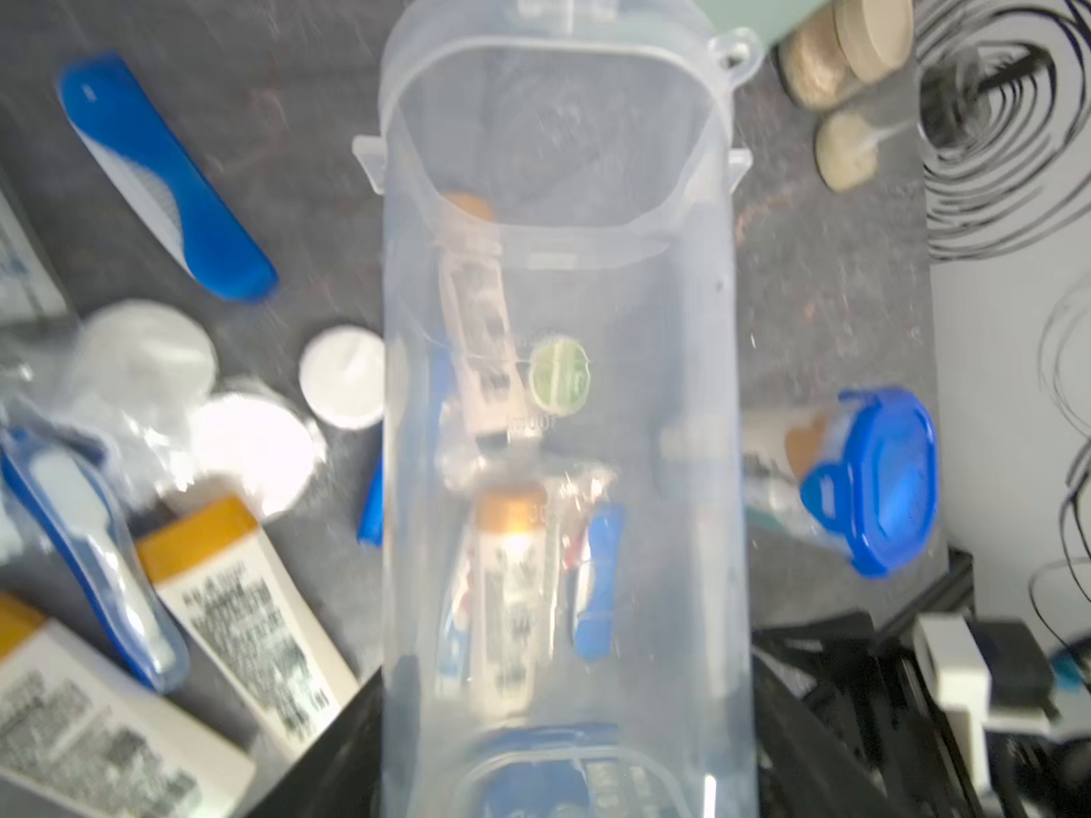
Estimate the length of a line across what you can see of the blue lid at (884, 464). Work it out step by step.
Actual size ≈ 8.2 cm
Endpoints: (849, 546), (914, 396)
Apparent size = sqrt((914 - 849)^2 + (546 - 396)^2) = 163 px
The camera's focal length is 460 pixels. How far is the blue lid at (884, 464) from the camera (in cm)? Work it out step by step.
Depth = focal length * actual size / apparent size = 460 * 8.2 / 163 = 23.1 cm
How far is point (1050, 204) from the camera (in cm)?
50.0
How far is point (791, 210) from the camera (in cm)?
41.7
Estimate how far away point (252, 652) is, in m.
0.194
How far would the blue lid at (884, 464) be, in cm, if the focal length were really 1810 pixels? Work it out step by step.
Depth = focal length * actual size / apparent size = 1810 * 8.2 / 163 = 91.1 cm
